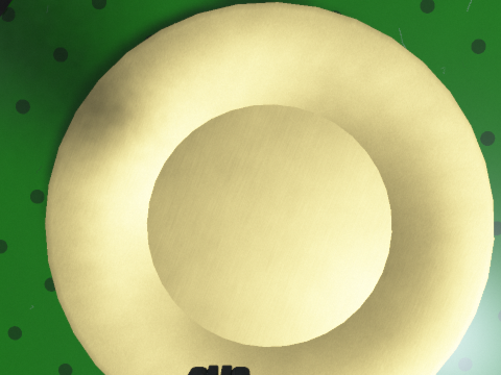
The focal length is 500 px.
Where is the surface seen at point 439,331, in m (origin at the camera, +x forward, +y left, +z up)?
(0.247, -0.095, -0.073)

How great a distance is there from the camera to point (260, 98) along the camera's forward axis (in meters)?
0.252

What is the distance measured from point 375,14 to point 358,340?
0.550 ft

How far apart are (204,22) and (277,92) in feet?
0.161

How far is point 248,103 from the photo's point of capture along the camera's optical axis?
253mm

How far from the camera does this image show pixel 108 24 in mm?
257

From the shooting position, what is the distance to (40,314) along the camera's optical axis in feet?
0.883

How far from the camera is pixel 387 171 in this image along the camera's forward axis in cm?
25.2

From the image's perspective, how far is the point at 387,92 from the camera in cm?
24.2

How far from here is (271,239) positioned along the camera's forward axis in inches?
10.14

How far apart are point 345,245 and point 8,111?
7.38 inches

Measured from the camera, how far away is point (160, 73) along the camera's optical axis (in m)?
0.245

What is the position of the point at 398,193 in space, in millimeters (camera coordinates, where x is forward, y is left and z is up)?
(252, -75, -3)

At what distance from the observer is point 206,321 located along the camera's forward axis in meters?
0.262

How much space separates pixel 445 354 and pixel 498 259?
5.8 centimetres

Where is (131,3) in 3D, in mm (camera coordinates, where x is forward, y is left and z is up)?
(256, 60, 94)

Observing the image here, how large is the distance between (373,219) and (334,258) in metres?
0.029
